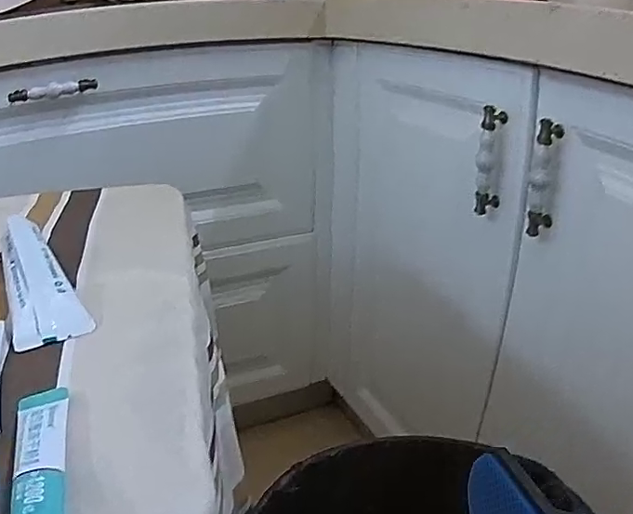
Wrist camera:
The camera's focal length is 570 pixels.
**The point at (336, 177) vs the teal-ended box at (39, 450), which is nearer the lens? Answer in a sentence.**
The nearer to the camera, of the point at (336, 177) and the teal-ended box at (39, 450), is the teal-ended box at (39, 450).

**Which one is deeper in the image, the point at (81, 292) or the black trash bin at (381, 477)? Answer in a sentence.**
Between the black trash bin at (381, 477) and the point at (81, 292), the object deeper in the scene is the black trash bin at (381, 477).

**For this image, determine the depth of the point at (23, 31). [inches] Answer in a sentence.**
The range from the camera to the point at (23, 31) is 24.3 in.

